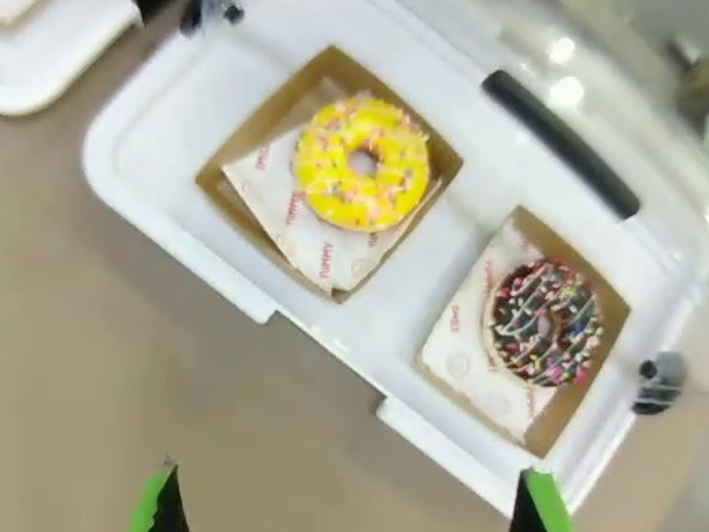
Would you mind estimating how wide the yellow donut near 358,201 is? (in meters) Format: JSON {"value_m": 0.092}
Say the depth of the chocolate donut near 544,313. (in meters) Format: JSON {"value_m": 0.419}
Estimate the real-world distance between the chocolate donut near 544,313 and the yellow donut near 358,201. (in meters) Format: JSON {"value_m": 0.157}
